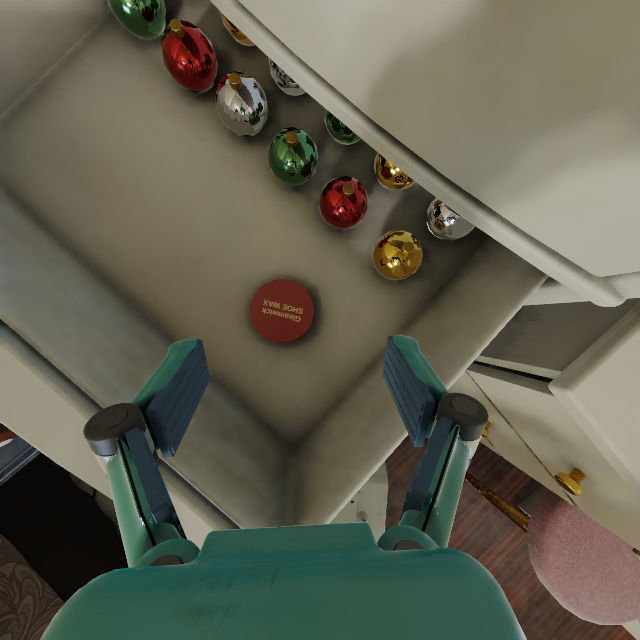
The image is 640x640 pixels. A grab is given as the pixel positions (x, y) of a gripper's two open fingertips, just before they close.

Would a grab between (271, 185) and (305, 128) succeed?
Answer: Yes

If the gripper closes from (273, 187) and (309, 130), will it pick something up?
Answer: Yes

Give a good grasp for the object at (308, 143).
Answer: [[261, 142], [323, 173]]

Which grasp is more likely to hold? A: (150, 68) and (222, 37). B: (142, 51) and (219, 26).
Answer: A

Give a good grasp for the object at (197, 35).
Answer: [[156, 71], [223, 47]]

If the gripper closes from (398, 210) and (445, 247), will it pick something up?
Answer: No

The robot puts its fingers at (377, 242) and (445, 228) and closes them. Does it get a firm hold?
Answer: No

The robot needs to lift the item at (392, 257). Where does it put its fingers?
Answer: [[375, 228], [414, 284]]

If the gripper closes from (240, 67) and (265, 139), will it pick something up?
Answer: Yes

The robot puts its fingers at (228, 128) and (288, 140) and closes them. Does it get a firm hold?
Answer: No

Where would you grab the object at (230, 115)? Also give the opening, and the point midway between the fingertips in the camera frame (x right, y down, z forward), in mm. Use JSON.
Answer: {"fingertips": [[207, 114], [276, 98]], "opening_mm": 75, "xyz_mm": [-82, -225, 295]}

